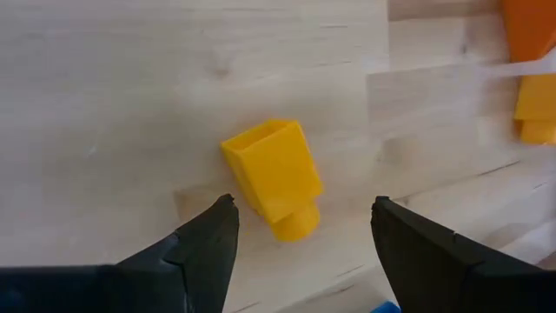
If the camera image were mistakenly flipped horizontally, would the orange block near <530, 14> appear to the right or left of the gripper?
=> left
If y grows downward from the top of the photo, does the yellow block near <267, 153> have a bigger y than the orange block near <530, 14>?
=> yes
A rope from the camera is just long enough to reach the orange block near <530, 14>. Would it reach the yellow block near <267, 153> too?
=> yes
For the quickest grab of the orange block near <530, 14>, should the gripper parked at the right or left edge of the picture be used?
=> right
